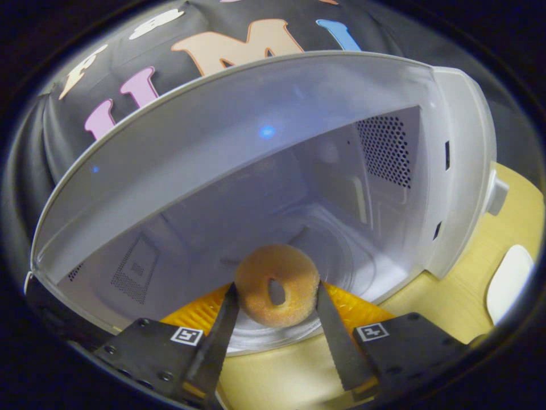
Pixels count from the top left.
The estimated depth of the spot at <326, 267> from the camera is 0.194 m.
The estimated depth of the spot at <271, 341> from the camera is 0.137 m.
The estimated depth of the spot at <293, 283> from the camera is 0.113 m.
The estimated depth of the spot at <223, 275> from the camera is 0.229 m.
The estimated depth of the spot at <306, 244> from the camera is 0.239 m.
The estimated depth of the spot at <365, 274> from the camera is 0.165 m.
